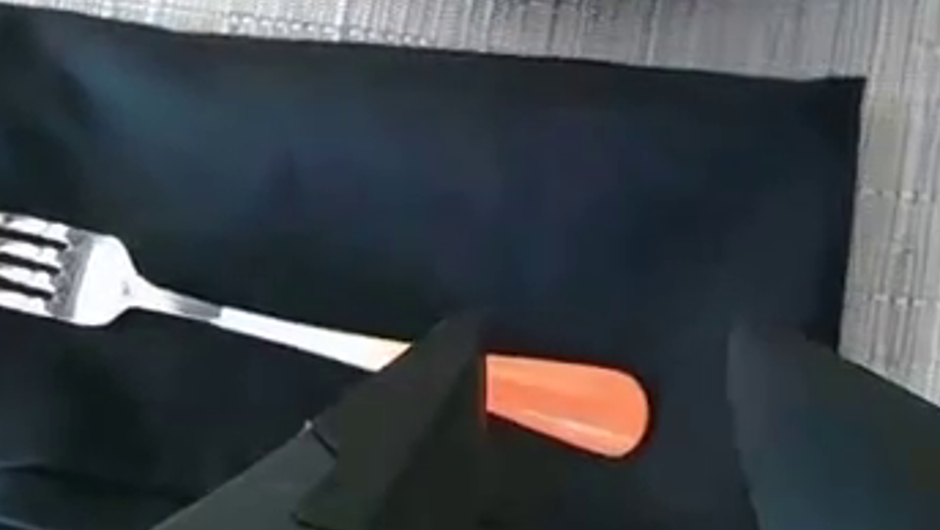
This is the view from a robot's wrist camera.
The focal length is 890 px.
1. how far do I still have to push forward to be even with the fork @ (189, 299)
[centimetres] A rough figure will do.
Approx. 7 cm.
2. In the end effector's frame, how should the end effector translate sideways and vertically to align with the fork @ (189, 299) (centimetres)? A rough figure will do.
The gripper should go 8 cm to the left and 3 cm down.
